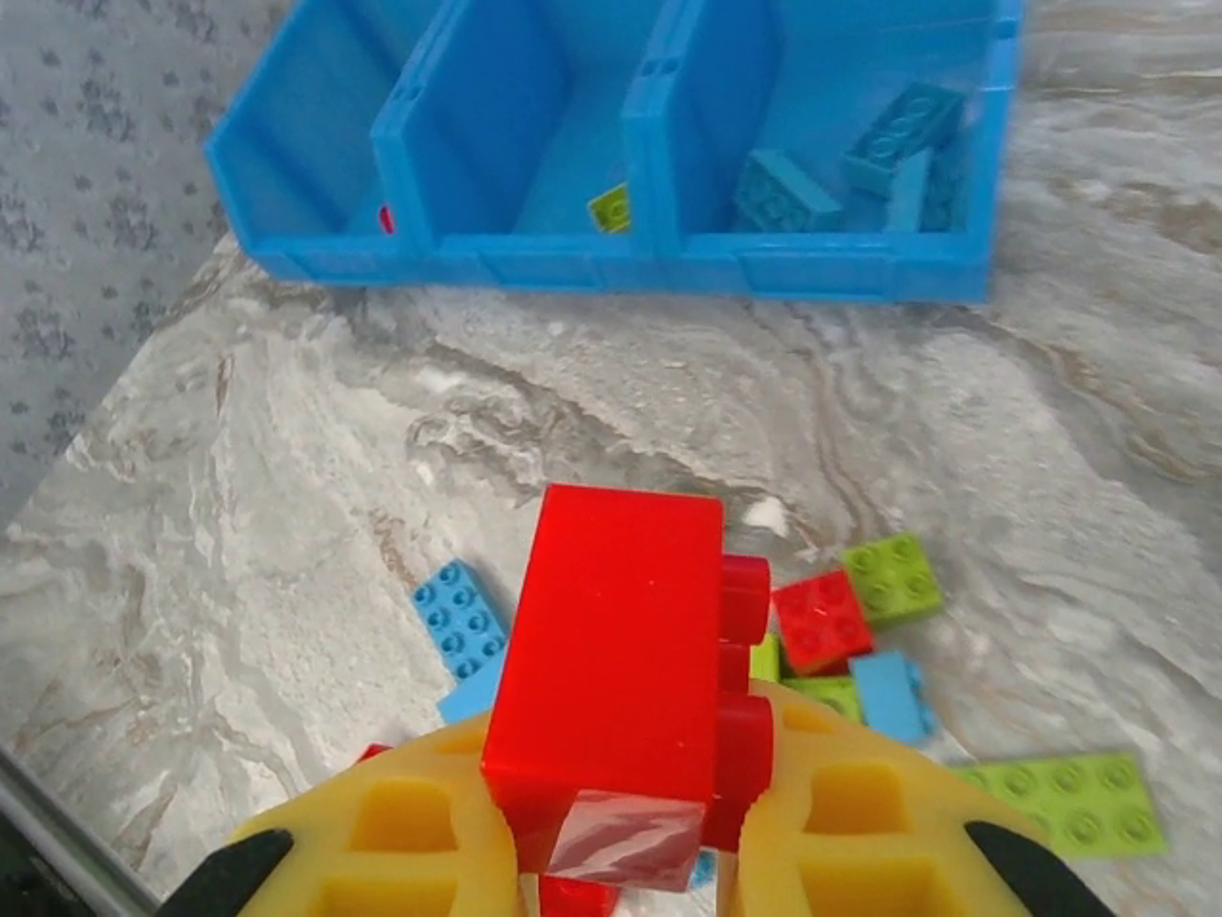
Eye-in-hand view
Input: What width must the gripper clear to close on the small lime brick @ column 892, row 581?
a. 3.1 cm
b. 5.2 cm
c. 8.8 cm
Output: a.
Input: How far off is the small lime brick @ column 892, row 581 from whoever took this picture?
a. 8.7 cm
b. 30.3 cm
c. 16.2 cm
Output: b.
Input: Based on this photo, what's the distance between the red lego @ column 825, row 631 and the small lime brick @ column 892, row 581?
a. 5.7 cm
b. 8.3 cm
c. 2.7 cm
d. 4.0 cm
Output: d.
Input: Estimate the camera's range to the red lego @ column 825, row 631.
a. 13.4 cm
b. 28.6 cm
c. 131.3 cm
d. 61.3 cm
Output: b.
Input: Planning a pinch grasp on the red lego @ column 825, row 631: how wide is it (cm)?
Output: 3.3 cm
